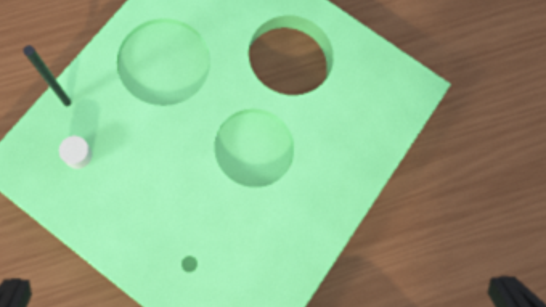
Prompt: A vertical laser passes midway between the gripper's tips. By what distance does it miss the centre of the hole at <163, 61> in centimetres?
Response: 11 centimeters

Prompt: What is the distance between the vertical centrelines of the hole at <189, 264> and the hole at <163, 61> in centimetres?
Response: 10 centimeters

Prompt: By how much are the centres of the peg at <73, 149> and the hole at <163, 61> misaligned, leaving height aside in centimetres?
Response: 6 centimeters

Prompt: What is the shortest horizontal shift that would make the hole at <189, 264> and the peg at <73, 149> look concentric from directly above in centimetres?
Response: 7 centimeters

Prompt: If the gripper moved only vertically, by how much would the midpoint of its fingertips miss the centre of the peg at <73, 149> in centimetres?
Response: 9 centimeters

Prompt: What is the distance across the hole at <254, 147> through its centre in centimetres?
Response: 4 centimeters

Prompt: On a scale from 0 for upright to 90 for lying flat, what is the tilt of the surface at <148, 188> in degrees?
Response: 90 deg

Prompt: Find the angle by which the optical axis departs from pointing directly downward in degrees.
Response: 14 deg

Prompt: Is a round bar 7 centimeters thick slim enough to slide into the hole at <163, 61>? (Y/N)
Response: N

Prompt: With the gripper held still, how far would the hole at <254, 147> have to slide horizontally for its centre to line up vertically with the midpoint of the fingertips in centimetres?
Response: 6 centimeters

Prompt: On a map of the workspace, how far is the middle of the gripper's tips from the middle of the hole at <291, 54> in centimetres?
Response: 11 centimeters

